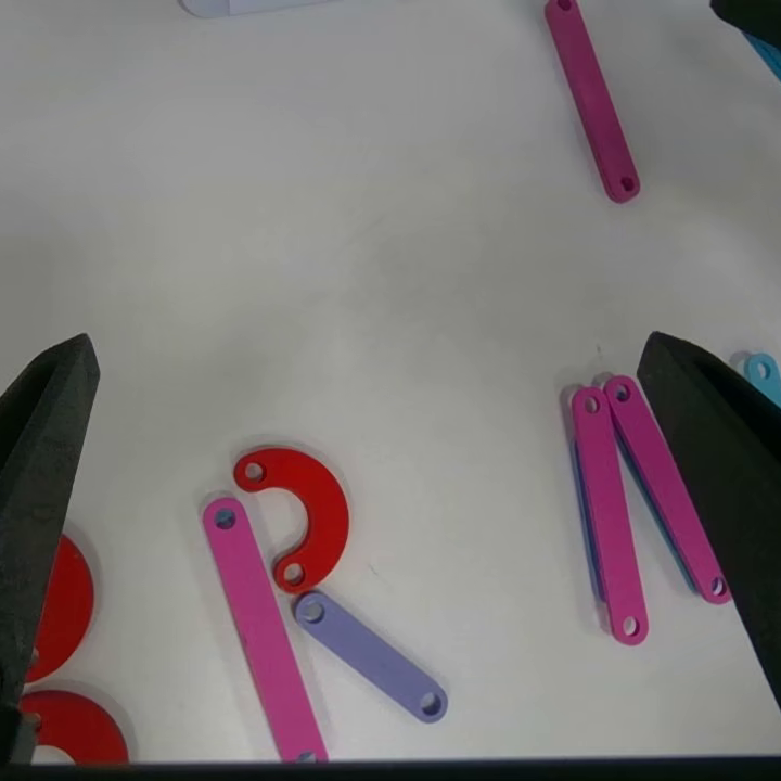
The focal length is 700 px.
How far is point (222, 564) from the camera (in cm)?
31.5
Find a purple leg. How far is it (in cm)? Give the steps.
Pixel: (373, 656)
Endpoints: (297, 598), (444, 713)
Size in pixels = sqrt((444 - 297)**2 + (713 - 598)**2) = 187 px
Physical size ~ 8.9 cm
Depth = focal length * physical size / size in pixels = 700 * 8.9 / 187 = 33.3 cm
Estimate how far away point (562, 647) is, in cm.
34.9
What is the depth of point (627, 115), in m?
0.415
